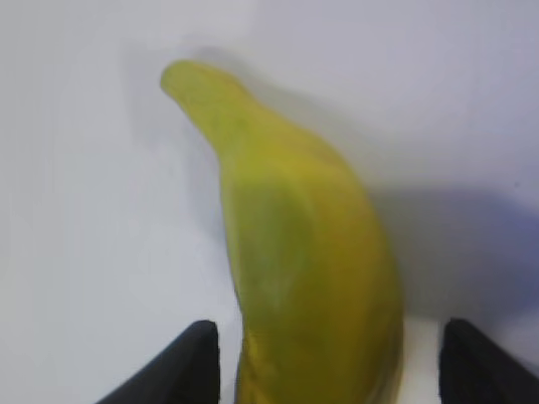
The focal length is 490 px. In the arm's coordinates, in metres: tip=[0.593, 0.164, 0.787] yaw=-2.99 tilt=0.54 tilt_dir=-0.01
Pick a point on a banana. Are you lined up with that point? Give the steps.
Banana: at (302, 301)
Going straight down, the gripper lands at: (331, 354)
Gap right in the image ≈ 0.003 m
Gap up in the image ≈ 0.023 m
Image right, in the arm's axes = (cos(yaw), sin(yaw)) = (cos(-2.99), sin(-2.99)) = (-0.989, -0.151)
Image up, in the arm's axes = (-sin(yaw), cos(yaw)) = (0.151, -0.989)
Move = gap right * image right + gap up * image up = 0.003 * (-0.989, -0.151) + 0.023 * (0.151, -0.989) = (0.001, -0.023) m
New position = tip + move = (0.593, 0.164) + (0.001, -0.023) = (0.594, 0.141) m
Distance to move = sqrt(0.001^2 + (-0.023)^2) = 0.023 m
Lined up (within 0.02 m)? 0.023 >= 0.02, so no
